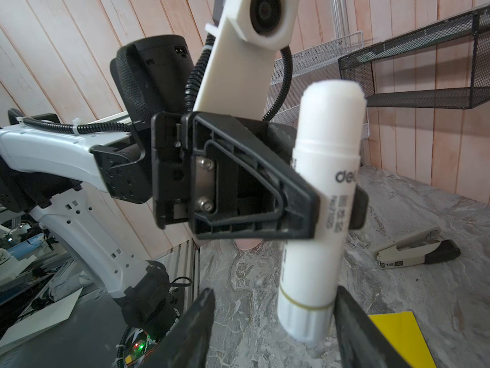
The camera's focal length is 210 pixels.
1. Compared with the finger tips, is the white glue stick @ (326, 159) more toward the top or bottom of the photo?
top
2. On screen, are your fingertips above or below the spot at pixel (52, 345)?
above
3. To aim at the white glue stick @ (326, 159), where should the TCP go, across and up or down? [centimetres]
1.9 right and 6.3 up
